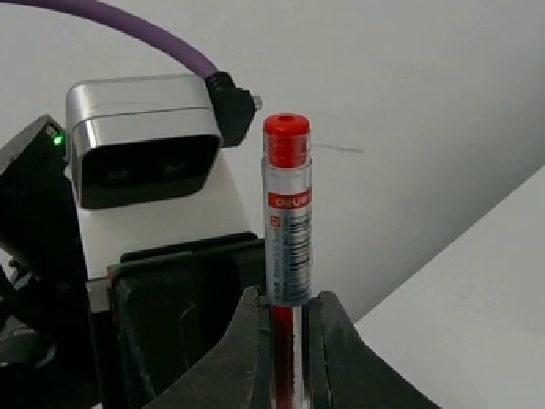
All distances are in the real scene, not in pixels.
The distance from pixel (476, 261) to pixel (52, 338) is 546 millimetres.
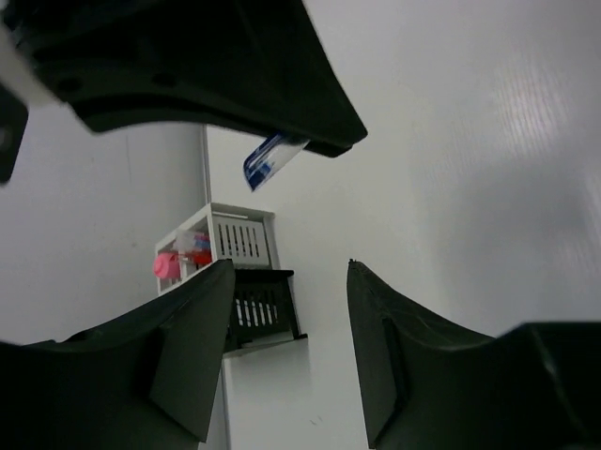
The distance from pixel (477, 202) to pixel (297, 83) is 318 millimetres.
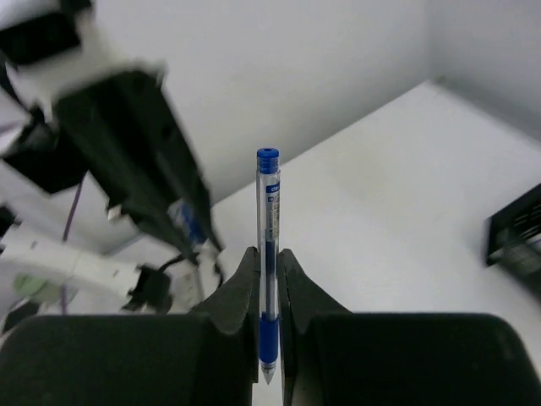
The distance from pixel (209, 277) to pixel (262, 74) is 474 millimetres.
